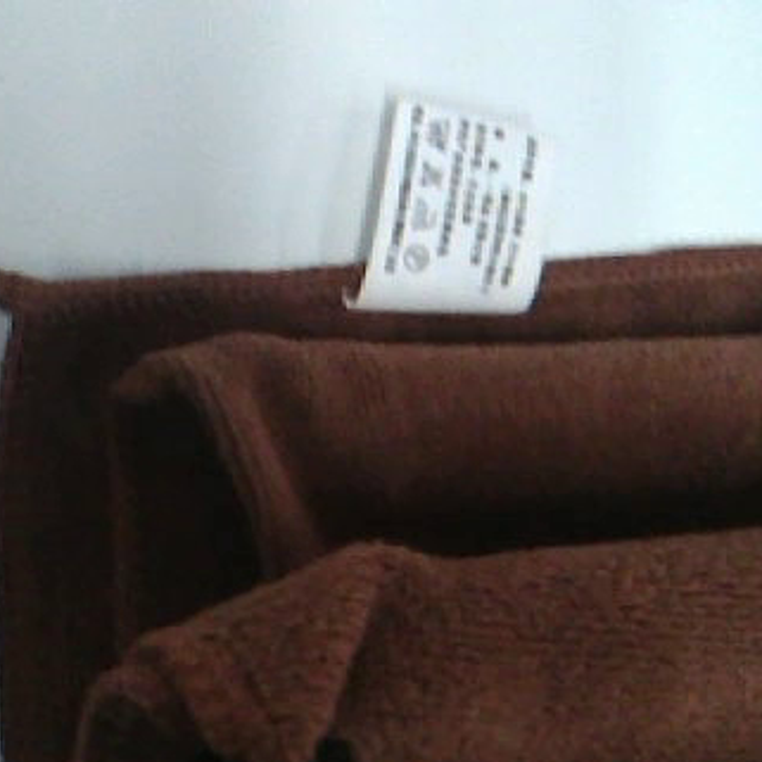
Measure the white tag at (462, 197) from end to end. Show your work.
Real size ≈ 3.2 cm
Edge pixels: (440, 311), (479, 111)
Apparent size = √((479 - 440)² + (311 - 111)²) = 204 px
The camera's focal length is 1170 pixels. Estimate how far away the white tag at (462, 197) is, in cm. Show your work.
Distance = focal length · real size / apparent size = 1170 · 3.2 / 204 = 18.4 cm
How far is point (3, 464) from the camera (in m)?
0.168
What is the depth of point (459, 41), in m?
0.185
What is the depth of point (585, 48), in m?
0.191
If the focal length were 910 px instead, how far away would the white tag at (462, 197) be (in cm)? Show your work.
Distance = focal length · real size / apparent size = 910 · 3.2 / 204 = 14.3 cm
